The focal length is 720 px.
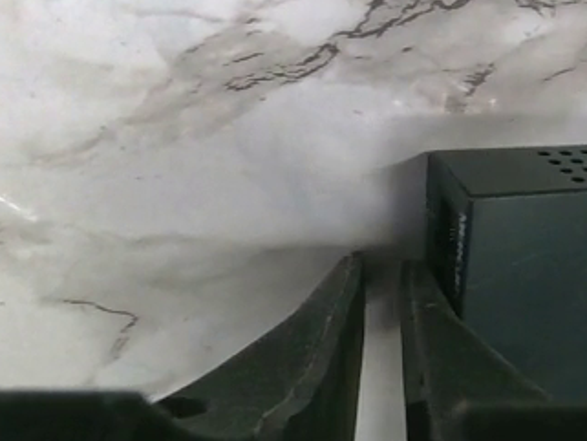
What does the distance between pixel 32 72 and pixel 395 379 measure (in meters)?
0.08

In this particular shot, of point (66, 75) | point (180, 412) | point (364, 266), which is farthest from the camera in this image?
point (364, 266)

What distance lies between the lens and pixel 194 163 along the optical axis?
139 mm

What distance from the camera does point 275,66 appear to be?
133 mm

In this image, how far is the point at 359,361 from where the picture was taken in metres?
0.10

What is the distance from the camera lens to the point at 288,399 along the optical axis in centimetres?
7.9

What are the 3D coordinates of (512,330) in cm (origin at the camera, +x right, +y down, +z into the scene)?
(4.2, 2.1, 13.4)

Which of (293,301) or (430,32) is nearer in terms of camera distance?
(430,32)

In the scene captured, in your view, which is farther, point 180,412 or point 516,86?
point 516,86

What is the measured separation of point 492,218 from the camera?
12.4 centimetres

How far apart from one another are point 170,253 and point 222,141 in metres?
0.03

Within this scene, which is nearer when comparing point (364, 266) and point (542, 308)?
point (542, 308)

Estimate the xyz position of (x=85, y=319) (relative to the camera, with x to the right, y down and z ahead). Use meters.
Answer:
(-0.040, 0.019, 0.150)

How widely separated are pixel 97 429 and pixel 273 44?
10.5 centimetres

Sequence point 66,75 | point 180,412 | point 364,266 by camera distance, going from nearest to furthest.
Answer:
point 180,412 < point 66,75 < point 364,266

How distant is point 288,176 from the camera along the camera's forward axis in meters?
0.14

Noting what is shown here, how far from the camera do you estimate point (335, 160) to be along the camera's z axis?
0.14m

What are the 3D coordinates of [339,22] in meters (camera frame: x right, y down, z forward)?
(0.009, -0.036, 0.131)

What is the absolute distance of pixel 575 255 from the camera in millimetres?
129

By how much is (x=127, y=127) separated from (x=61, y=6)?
0.02 m

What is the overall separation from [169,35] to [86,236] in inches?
1.63

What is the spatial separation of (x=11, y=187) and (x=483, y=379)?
0.305ft

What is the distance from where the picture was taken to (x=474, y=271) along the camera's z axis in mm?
128
